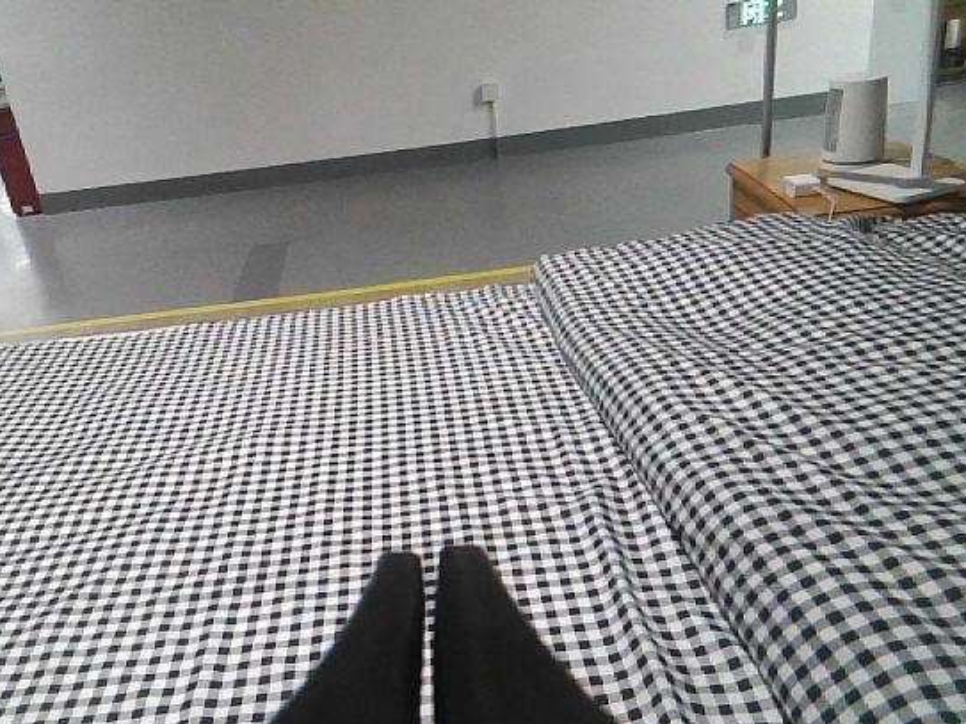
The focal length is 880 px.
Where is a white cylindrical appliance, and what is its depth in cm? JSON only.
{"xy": [860, 96], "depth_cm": 178.4}
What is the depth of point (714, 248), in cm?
129.8
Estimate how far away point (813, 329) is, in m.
1.025
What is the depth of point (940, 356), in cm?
91.0
